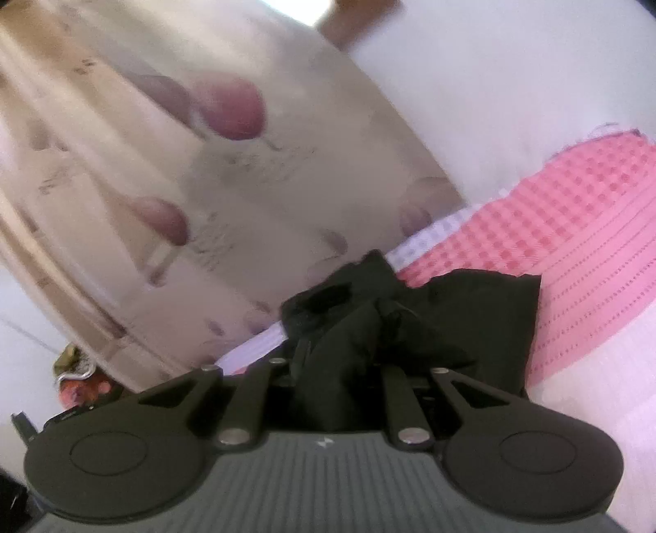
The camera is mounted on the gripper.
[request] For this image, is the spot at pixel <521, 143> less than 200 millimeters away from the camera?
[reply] no
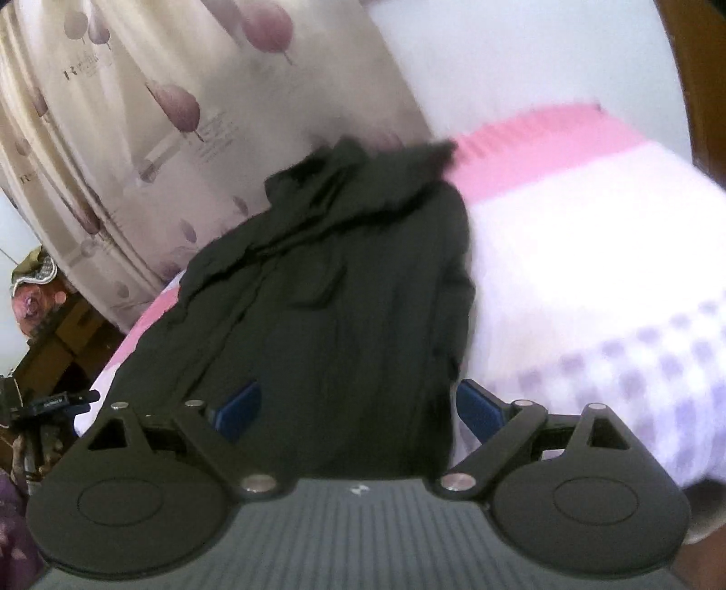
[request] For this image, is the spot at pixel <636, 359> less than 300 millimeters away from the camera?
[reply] yes
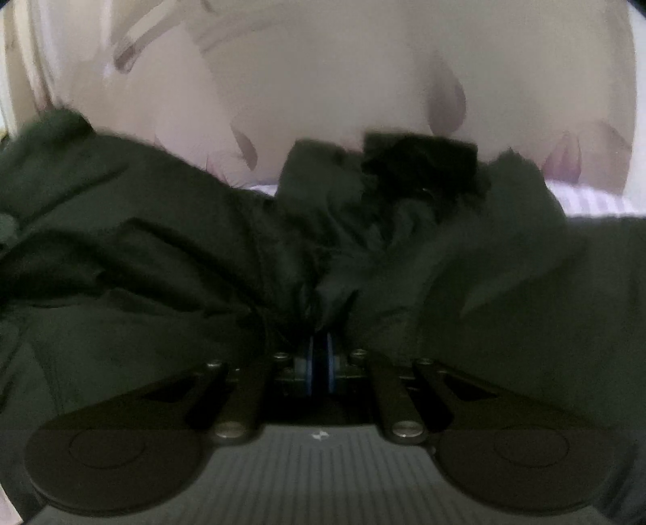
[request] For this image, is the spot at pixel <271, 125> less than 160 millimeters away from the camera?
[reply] no
